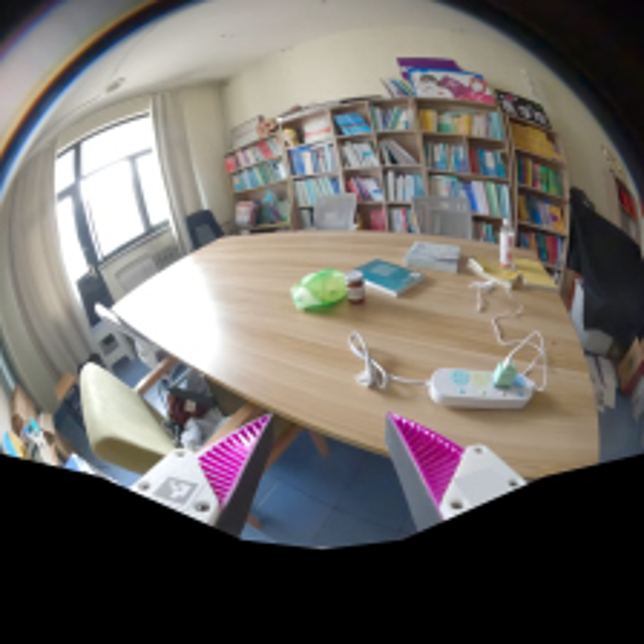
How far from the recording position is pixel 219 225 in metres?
2.798

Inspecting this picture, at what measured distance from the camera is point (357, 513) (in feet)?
2.768

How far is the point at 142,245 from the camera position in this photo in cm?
205.7

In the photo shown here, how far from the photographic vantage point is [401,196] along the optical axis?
78.29 inches

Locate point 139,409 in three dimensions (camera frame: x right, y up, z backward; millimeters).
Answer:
(-604, -290, -621)

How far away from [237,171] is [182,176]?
0.755 m

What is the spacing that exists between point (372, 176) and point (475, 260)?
1.659 meters

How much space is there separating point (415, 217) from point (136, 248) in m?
2.628

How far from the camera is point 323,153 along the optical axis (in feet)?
6.922

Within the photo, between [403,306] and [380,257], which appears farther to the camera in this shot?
[380,257]

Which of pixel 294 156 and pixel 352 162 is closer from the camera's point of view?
pixel 352 162

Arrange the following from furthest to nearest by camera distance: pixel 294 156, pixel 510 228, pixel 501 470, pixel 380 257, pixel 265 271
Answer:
pixel 294 156, pixel 265 271, pixel 380 257, pixel 510 228, pixel 501 470

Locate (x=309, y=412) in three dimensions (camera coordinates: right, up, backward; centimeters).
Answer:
(-2.7, -17.9, -47.4)

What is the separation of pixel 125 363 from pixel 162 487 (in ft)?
9.181

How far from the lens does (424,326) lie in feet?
2.063

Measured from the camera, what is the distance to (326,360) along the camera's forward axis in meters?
0.590

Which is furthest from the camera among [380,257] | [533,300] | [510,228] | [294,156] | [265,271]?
[294,156]

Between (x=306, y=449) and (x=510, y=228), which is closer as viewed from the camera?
(x=510, y=228)

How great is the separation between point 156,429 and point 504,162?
2740mm

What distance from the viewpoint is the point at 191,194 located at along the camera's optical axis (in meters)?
2.389

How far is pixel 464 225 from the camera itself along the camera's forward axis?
151.5cm

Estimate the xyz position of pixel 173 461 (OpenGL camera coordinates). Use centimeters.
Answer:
(-6.5, -6.1, -8.2)

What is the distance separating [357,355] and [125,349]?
7.489ft
